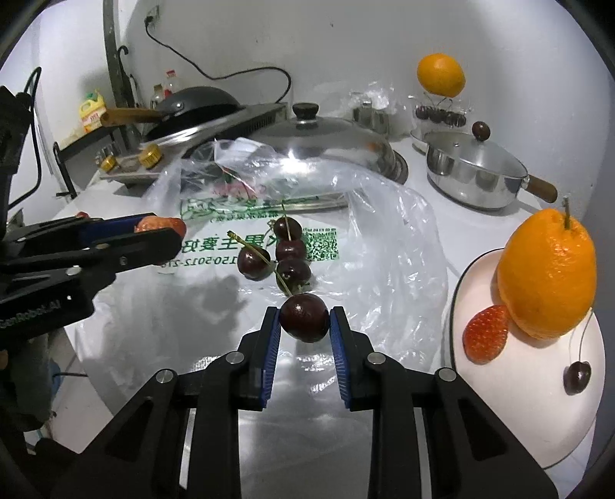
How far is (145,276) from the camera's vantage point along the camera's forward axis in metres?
0.216

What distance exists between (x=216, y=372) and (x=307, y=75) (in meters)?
0.683

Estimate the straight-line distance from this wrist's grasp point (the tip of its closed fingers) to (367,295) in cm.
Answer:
5.2

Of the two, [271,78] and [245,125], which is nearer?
[245,125]

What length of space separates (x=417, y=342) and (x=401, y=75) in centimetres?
59.1

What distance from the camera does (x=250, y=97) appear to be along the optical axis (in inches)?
24.25

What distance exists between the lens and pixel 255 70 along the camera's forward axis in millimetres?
549

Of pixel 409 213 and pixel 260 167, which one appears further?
pixel 260 167

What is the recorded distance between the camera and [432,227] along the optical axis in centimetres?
16.4

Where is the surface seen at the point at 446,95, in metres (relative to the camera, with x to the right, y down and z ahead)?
(0.261, -0.286, 0.308)

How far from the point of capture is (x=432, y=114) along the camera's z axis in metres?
0.351

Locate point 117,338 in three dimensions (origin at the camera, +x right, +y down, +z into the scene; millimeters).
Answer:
(-172, 81, 157)

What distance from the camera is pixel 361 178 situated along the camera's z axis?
0.199m

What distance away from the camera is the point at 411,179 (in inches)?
12.77

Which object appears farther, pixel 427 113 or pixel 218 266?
pixel 427 113

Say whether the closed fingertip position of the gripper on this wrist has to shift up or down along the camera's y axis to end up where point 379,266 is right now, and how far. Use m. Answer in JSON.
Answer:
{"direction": "up", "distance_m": 0.025}

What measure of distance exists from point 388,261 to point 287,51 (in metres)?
0.654

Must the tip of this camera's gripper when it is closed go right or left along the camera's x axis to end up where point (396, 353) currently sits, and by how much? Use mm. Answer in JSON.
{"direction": "right", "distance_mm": 50}

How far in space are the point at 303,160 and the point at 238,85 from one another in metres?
0.608

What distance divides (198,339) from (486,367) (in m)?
0.213

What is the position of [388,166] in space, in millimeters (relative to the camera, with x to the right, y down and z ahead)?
(125, -124, 319)

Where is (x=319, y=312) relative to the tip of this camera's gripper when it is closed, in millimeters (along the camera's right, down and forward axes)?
(7, -6, -14)

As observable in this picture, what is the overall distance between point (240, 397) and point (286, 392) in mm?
77

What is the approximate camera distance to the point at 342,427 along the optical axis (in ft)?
0.355

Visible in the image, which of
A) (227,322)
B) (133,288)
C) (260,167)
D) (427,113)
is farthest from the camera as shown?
(427,113)

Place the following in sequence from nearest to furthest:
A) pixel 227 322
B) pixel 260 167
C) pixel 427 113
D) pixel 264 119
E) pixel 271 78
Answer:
pixel 227 322
pixel 260 167
pixel 427 113
pixel 264 119
pixel 271 78

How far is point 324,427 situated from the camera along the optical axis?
109 mm
